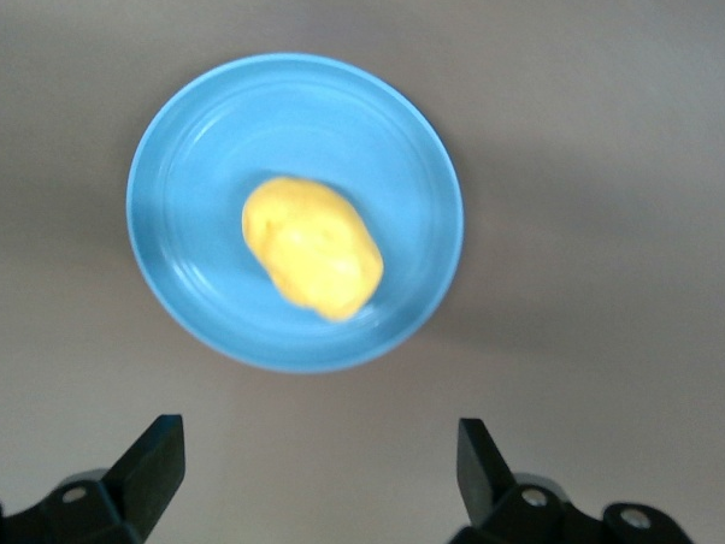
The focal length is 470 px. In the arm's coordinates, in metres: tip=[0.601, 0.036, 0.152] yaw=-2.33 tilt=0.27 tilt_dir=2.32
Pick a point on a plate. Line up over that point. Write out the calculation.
Plate: pixel (263, 117)
Where the gripper would land: (338, 289)
Gap right in the image ≈ -0.041 m
Gap up in the image ≈ 0.092 m
Image right, in the arm's axes = (cos(yaw), sin(yaw)) = (cos(-2.33), sin(-2.33)) = (-0.688, -0.725)
Image up, in the arm's axes = (-sin(yaw), cos(yaw)) = (0.725, -0.688)
Move = gap right · image right + gap up · image up = -0.041 · (-0.688, -0.725) + 0.092 · (0.725, -0.688) = (0.095, -0.034) m
New position = tip + move = (0.601, 0.036) + (0.095, -0.034) = (0.696, 0.002) m
Distance to move = √(0.095² + (-0.034)²) = 0.101 m
Lined up before the move (within 0.02 m)? 0.101 ≥ 0.02, so no
